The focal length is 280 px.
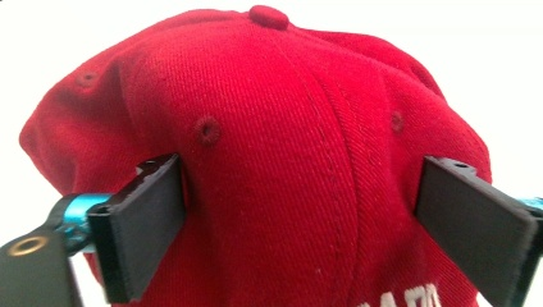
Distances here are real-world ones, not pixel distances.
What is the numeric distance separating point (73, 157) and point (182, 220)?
50mm

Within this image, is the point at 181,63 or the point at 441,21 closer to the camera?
the point at 181,63

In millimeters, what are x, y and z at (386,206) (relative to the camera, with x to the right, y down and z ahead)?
(39, 18, 94)

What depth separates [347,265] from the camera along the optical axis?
90mm

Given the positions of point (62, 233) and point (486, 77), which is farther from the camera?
point (486, 77)

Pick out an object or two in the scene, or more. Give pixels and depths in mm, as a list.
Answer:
- red cap (282,159): 88 mm

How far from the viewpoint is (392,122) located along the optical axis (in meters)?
0.105

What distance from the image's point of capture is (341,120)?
0.299ft

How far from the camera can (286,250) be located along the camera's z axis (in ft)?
0.293

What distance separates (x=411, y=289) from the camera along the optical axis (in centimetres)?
9.9

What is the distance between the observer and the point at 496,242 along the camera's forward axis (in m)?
0.067

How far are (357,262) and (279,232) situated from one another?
0.028 metres

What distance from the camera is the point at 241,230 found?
3.60 inches

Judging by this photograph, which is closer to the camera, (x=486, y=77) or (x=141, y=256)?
(x=141, y=256)

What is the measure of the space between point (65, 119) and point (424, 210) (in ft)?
0.462

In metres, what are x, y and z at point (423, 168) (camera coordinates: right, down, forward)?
(0.052, 0.005, 0.096)

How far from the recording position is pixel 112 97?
0.106 metres
